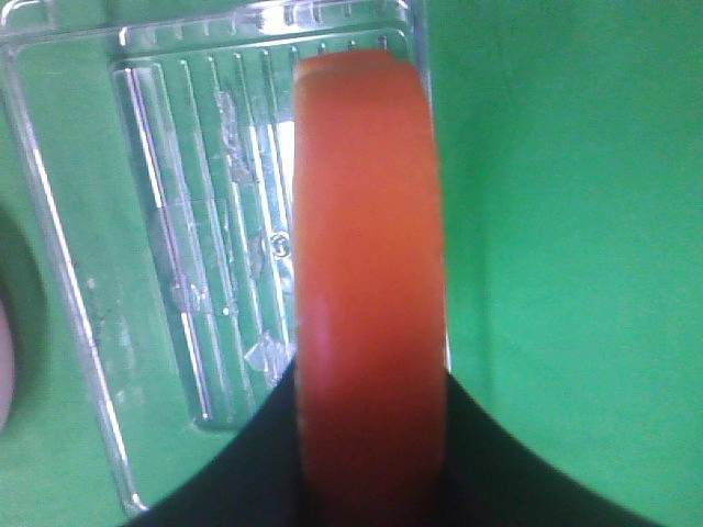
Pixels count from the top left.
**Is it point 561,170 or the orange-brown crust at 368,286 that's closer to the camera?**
orange-brown crust at 368,286

